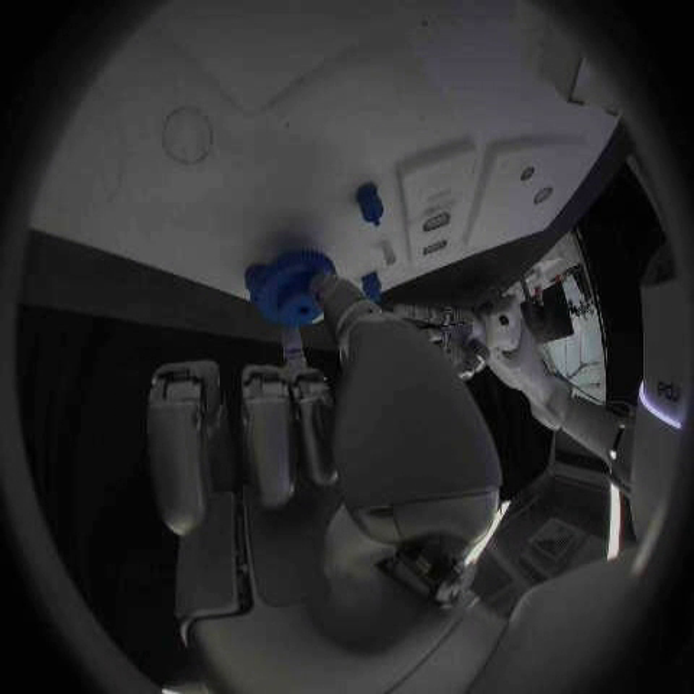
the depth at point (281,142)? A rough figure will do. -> Roughly 0.07 m
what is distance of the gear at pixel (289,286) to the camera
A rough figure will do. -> Roughly 0.13 m
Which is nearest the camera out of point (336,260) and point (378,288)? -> Point (336,260)
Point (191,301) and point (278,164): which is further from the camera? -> Point (191,301)
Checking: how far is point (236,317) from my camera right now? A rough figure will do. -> Roughly 0.22 m
